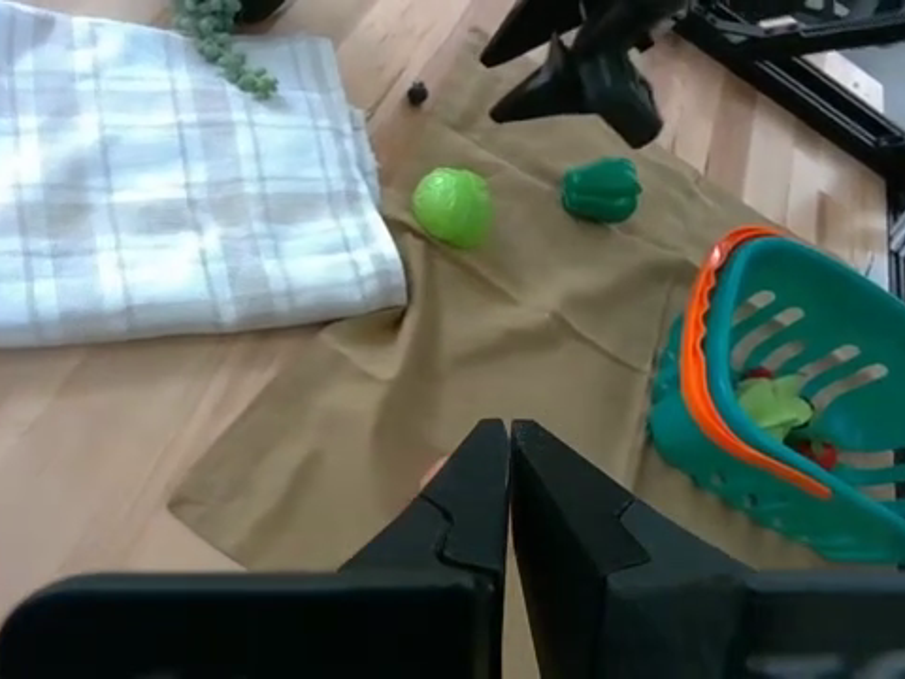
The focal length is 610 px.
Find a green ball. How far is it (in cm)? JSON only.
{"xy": [451, 198], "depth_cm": 37.6}
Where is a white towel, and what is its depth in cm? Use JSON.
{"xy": [100, 200], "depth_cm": 30.8}
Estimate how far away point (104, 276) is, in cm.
29.3
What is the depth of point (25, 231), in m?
0.285
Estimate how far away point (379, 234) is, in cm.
35.4
